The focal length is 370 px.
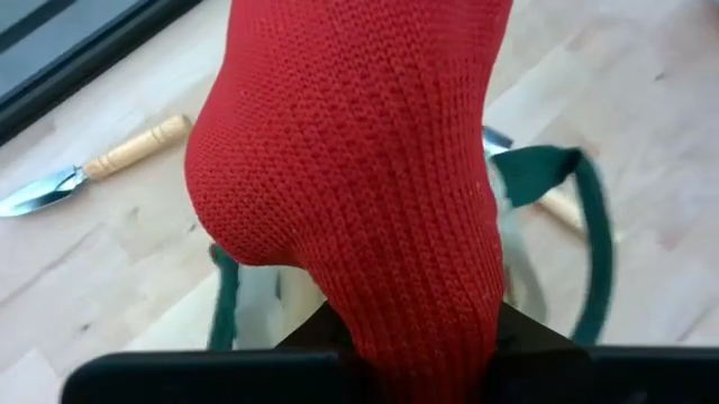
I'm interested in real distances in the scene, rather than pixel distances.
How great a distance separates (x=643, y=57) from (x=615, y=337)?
24.7cm

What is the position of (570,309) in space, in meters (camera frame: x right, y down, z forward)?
(0.163, 0.081, 0.282)

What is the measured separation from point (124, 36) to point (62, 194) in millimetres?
144

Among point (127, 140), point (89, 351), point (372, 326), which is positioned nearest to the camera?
point (372, 326)

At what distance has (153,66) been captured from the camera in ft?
1.051

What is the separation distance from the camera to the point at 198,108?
313mm

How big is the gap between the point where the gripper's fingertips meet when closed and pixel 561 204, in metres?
0.232

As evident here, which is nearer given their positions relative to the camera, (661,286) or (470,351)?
(470,351)

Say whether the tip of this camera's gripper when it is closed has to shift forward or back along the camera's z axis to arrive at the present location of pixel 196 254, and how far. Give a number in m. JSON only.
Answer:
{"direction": "forward", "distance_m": 0.179}

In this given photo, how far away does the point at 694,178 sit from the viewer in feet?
0.995

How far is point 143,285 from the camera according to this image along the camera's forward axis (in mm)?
284

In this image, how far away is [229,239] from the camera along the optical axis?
69 mm

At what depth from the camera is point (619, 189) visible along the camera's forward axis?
0.990ft

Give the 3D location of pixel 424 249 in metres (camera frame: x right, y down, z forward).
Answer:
(0.010, 0.007, 0.059)

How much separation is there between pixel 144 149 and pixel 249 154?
280 millimetres

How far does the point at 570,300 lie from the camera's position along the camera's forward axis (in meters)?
0.284

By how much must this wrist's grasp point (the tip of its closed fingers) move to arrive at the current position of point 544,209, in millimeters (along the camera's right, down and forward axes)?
(139, -16, 188)

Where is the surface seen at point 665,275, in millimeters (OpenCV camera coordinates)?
(243, 56, 288)

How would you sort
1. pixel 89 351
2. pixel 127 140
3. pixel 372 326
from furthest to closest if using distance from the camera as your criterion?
pixel 127 140 > pixel 89 351 > pixel 372 326

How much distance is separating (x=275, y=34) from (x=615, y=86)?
1.179 feet

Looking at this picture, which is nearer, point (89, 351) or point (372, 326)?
point (372, 326)

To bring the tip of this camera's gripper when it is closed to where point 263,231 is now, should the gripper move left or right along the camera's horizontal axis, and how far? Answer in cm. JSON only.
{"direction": "left", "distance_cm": 2.8}

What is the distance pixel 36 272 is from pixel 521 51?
448mm

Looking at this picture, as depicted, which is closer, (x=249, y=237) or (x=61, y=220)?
(x=249, y=237)

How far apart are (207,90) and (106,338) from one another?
21.6cm

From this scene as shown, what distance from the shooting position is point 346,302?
0.203ft

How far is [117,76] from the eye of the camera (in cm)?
31.8
